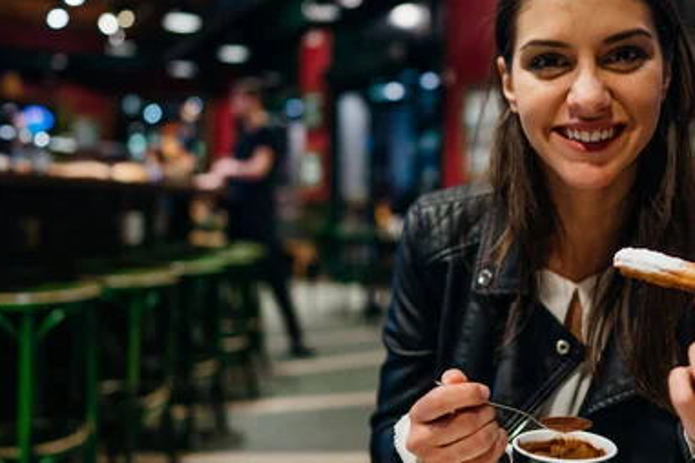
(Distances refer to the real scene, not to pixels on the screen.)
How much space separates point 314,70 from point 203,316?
26.0 feet

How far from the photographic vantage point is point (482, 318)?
3.95 ft

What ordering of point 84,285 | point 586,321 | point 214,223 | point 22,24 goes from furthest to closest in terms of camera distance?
1. point 22,24
2. point 214,223
3. point 84,285
4. point 586,321

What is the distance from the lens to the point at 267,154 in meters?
5.40

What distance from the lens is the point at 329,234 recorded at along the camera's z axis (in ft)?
30.2

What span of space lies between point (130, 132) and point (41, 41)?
9.65ft

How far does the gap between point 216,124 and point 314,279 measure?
584 centimetres

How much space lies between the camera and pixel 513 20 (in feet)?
3.62

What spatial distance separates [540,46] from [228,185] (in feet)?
15.9

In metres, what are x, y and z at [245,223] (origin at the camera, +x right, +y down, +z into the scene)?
(-0.81, -0.07, 5.74)

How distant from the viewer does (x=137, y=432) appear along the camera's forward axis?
3597 mm

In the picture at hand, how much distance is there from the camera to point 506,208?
1.24m

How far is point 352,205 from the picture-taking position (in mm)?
10524

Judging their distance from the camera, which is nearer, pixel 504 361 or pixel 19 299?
pixel 504 361

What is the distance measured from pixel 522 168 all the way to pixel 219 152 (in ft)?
48.7

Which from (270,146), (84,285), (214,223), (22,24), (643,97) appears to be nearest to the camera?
(643,97)

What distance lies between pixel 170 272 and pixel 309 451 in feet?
3.77

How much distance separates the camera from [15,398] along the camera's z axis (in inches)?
132

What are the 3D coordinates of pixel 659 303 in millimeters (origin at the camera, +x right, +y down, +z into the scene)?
(485, 113, 1053)

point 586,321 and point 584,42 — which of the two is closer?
point 584,42

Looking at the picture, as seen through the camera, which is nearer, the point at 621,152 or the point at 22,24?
the point at 621,152

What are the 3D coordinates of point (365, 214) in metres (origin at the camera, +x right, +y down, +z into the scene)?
(0.28, -0.26, 10.39)

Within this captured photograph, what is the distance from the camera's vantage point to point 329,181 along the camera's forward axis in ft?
36.4
